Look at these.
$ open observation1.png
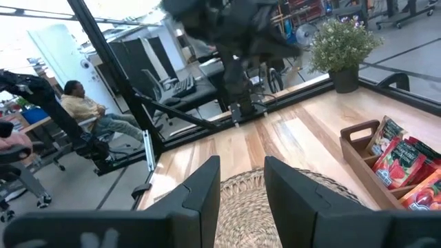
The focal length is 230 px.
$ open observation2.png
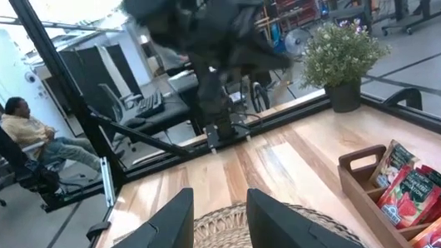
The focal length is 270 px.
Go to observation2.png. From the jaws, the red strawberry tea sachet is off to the right as seen in the photo.
